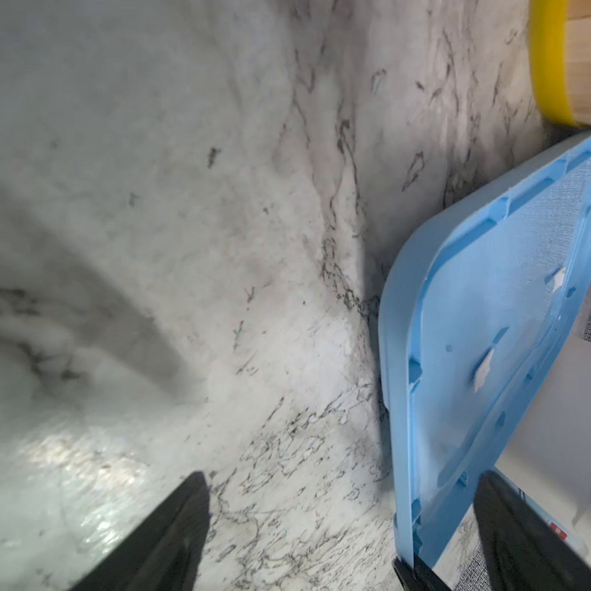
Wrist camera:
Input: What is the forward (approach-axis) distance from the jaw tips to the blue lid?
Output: 5.5 in
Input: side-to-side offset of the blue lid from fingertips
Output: right by 4.1 in
